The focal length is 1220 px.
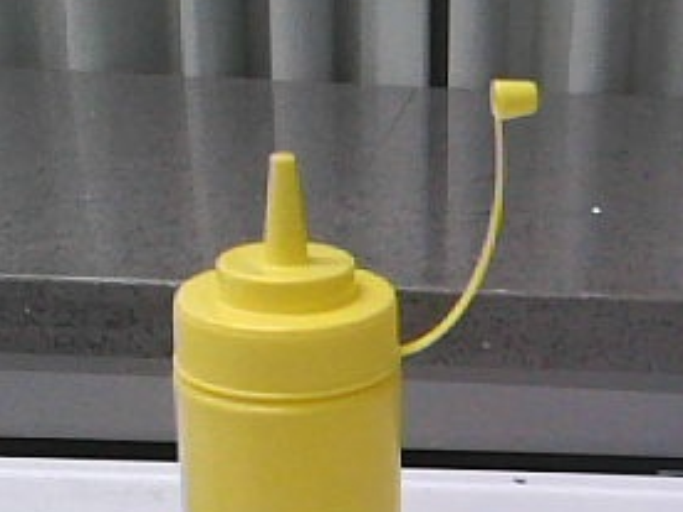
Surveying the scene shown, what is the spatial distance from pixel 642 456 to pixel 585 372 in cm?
5.8

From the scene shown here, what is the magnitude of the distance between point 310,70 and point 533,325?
67.3cm

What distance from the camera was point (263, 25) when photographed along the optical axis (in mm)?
1213

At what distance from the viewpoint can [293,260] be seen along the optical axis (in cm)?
33.5

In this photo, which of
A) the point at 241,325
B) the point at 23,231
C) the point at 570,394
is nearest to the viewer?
the point at 241,325

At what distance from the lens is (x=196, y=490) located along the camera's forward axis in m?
0.337

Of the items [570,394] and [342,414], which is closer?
[342,414]

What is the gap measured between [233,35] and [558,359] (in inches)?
28.30

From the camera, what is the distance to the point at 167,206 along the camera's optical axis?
722 mm

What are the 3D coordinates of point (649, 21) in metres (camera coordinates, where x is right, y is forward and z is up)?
(0.292, 1.152, 0.223)

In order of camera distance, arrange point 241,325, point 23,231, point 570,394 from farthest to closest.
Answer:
point 23,231 > point 570,394 > point 241,325

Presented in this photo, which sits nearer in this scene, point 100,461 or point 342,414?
point 342,414

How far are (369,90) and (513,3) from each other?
16.2 centimetres

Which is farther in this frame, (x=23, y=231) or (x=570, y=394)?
(x=23, y=231)

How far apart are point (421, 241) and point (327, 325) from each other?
340mm

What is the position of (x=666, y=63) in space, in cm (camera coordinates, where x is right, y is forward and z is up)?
(31.0, 115.6, 18.5)

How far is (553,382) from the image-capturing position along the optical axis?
0.583m

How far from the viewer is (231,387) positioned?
0.320m

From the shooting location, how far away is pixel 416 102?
1068 millimetres

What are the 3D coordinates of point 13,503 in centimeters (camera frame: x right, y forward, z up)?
(-14.8, 57.4, -11.3)

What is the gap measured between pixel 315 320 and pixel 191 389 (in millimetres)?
38

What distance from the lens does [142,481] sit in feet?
1.945

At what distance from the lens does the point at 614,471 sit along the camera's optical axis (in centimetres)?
59.5
